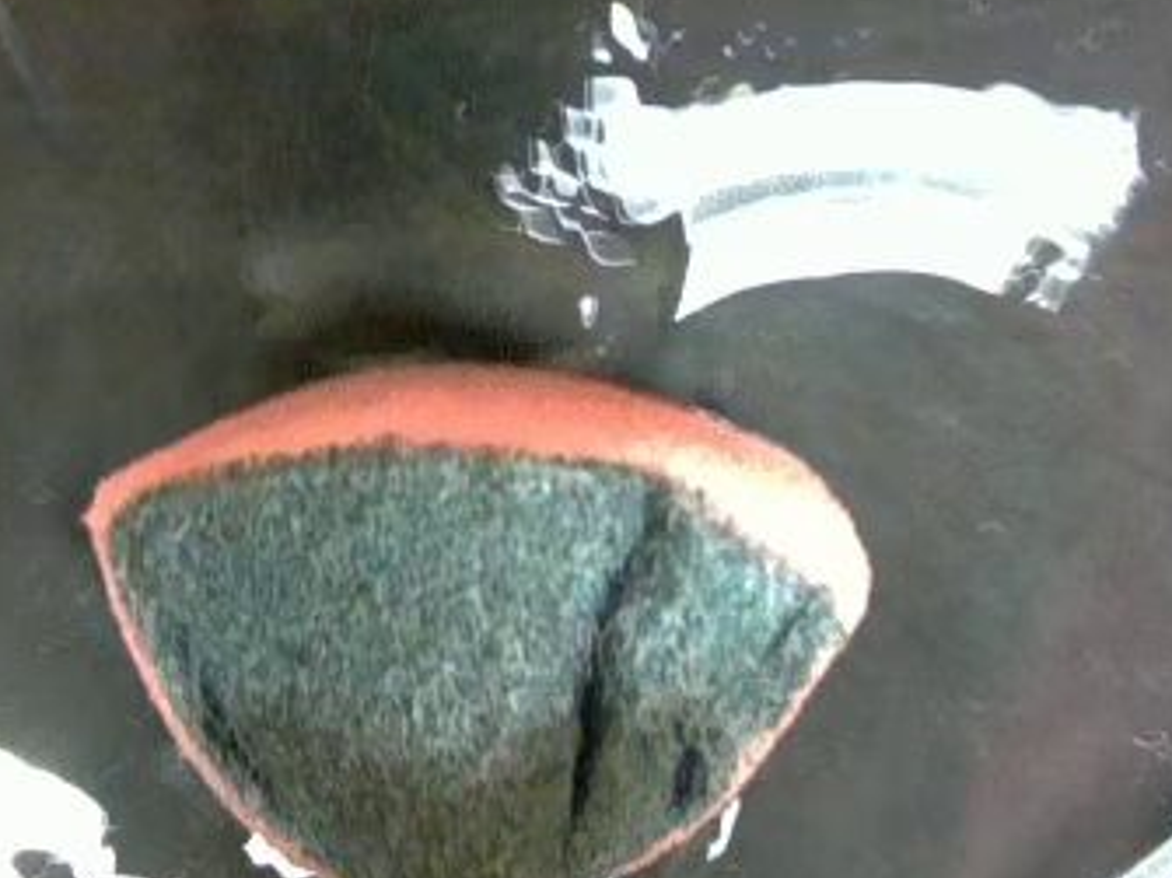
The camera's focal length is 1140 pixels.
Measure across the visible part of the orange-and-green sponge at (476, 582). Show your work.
Physical size ≈ 4.4 cm
Opposite edges: (322, 382), (679, 845)
Size in pixels = √((679 - 322)² + (845 - 382)²) = 585 px
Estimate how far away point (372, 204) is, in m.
0.099
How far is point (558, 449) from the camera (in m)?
0.078
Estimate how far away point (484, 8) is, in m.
0.094
